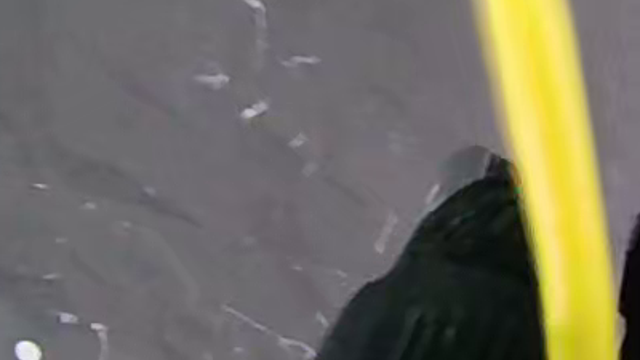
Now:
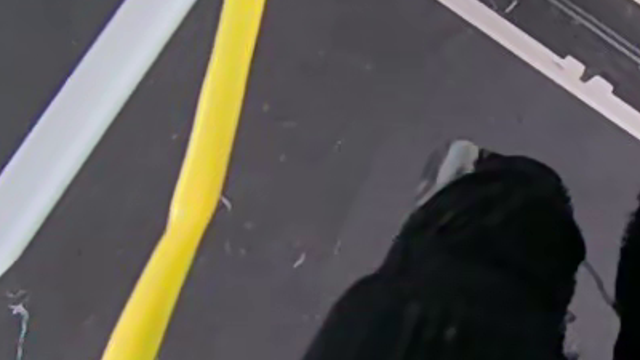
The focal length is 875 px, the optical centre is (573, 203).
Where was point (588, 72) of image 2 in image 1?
out of view
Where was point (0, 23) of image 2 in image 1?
out of view
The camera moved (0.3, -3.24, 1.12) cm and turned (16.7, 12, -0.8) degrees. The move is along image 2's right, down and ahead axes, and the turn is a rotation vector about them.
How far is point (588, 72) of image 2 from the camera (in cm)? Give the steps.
In image 1: out of view, so can't triangulate
Depth by eye ≈ 48.1 cm
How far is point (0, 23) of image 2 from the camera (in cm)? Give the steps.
In image 1: out of view, so can't triangulate
Depth by eye ≈ 47.2 cm
